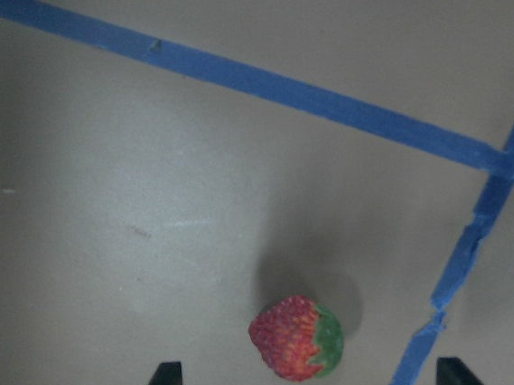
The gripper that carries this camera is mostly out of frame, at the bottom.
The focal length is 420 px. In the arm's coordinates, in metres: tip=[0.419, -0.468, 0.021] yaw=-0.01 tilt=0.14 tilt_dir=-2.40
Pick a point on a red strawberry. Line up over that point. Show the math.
Red strawberry: at (296, 335)
Where the gripper would land: (307, 370)
Error right in the picture: about -0.003 m
Error up in the picture: about 0.016 m
Picture right, in the arm's axes = (cos(yaw), sin(yaw)) = (cos(-0.01), sin(-0.01)) = (1.000, -0.010)
Picture up, in the arm's axes = (-sin(yaw), cos(yaw)) = (0.010, 1.000)
Move = error right * picture right + error up * picture up = -0.003 * (1.000, -0.010) + 0.016 * (0.010, 1.000) = (-0.003, 0.016) m
Target = tip + move = (0.419, -0.468) + (-0.003, 0.016) = (0.416, -0.452) m
Distance to move = sqrt((-0.003)^2 + 0.016^2) = 0.016 m
Lined up already (within 0.02 m)? 0.016 < 0.02, so yes
